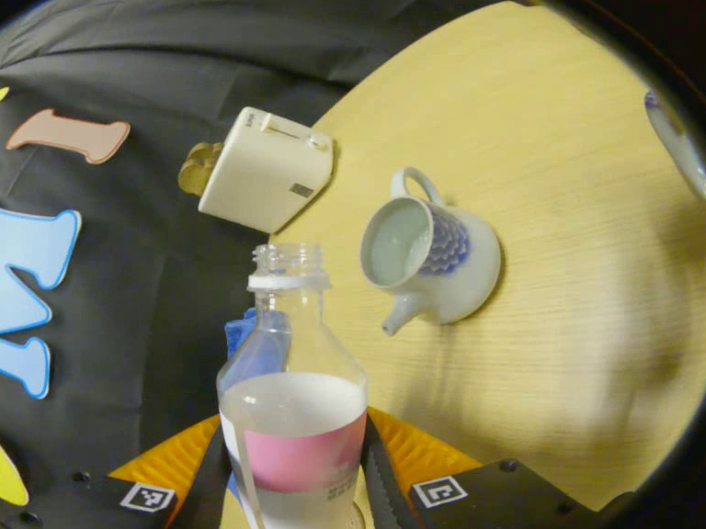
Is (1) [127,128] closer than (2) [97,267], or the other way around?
(2) [97,267]

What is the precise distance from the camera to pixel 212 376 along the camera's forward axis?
1.455ft

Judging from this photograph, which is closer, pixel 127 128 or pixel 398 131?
pixel 398 131

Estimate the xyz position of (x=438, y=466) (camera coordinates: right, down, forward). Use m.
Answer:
(0.037, 0.080, 0.080)

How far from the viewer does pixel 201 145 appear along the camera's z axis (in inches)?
15.93

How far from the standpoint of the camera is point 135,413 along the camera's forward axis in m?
0.33

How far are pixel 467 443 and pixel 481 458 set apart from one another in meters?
0.02

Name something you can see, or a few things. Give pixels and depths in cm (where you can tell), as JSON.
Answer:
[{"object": "counter", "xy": [571, 301]}, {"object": "toaster", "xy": [265, 170], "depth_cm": 38.5}]

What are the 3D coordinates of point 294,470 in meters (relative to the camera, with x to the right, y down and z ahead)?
(-0.016, 0.086, 0.081)

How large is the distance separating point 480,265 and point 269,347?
133mm

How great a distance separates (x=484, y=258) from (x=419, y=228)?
0.05m

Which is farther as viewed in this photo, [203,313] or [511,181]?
[203,313]

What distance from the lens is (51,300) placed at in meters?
0.29

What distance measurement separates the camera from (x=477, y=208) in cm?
21.5

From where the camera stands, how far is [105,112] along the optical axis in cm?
43.2

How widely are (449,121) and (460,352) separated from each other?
0.792 ft

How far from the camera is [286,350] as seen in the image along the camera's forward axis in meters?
0.10

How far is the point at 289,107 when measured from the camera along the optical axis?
22.96 inches
